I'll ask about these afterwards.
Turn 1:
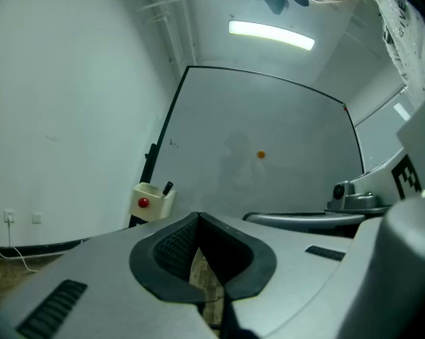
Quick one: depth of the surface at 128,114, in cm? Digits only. 140.7
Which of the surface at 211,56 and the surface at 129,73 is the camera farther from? surface at 211,56
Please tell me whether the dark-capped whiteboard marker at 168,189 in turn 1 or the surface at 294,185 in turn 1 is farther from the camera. surface at 294,185 in turn 1
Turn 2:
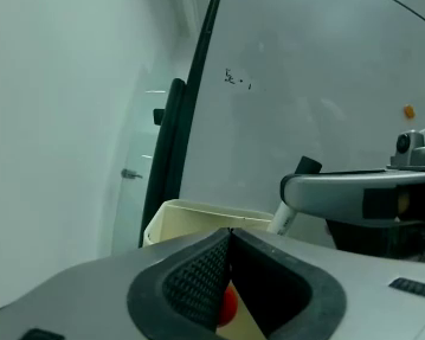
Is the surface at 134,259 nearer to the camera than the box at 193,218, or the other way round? surface at 134,259
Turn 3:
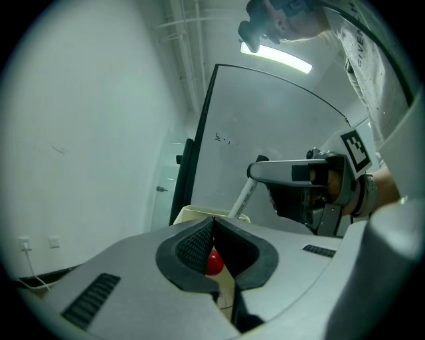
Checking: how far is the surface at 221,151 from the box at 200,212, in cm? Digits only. 16.2
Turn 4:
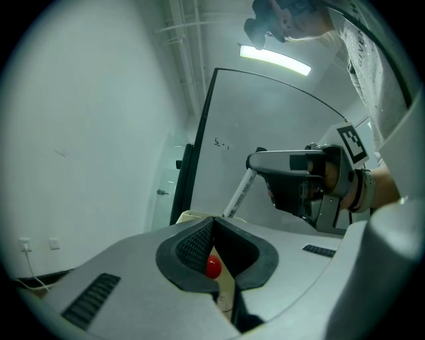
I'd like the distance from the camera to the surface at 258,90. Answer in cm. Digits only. 39.2
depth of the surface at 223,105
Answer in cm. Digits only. 33.4
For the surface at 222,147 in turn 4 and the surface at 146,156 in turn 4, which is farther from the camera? surface at 146,156 in turn 4
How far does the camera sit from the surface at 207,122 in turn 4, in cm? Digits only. 30.5
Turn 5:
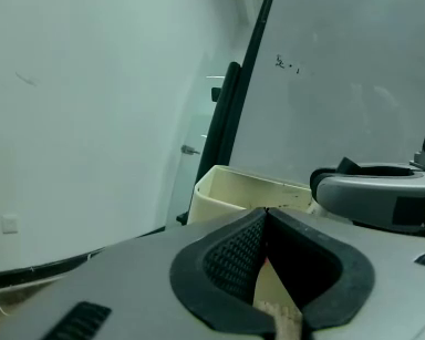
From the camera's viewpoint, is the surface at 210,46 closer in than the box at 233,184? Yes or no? No
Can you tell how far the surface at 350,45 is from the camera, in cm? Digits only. 17.7
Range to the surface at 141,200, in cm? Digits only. 169.8
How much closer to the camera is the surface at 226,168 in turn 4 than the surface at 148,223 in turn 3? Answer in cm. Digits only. 122.6
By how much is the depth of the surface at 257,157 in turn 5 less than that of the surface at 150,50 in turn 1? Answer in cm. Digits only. 108.3
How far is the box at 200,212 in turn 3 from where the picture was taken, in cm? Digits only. 16.9
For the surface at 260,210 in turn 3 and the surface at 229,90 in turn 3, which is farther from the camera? surface at 229,90 in turn 3
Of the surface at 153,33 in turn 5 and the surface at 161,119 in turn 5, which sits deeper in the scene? surface at 161,119 in turn 5
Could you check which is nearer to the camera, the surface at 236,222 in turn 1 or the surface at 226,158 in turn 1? surface at 236,222 in turn 1
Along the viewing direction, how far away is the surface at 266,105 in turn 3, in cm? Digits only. 33.2
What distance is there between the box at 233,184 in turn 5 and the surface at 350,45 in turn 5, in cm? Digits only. 32.1
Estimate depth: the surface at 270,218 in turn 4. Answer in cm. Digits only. 22.1
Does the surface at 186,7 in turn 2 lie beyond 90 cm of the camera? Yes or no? Yes
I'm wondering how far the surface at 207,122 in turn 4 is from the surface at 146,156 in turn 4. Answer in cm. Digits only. 155.7
